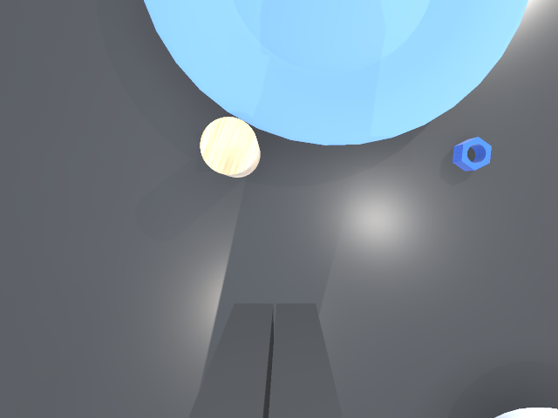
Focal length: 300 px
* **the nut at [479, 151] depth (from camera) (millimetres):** 202
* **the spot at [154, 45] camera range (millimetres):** 197
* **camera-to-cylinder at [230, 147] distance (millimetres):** 165
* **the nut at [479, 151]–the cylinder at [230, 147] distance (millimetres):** 168
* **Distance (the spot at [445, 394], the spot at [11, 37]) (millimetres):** 390
